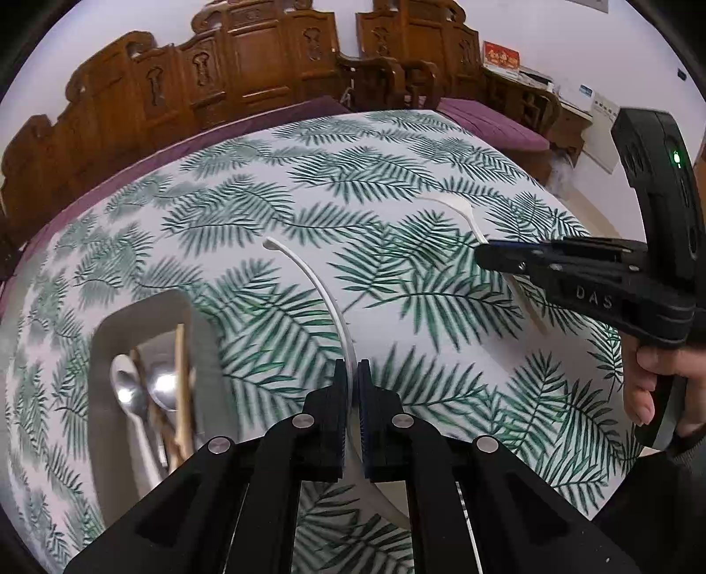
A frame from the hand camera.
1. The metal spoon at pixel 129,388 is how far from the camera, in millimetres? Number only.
170
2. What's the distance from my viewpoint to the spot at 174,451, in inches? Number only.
6.2
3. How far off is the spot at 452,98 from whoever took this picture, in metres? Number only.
1.047
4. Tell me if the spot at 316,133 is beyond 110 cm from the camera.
No
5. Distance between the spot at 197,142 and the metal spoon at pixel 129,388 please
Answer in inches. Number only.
39.5
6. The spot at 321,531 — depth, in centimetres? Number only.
13.6
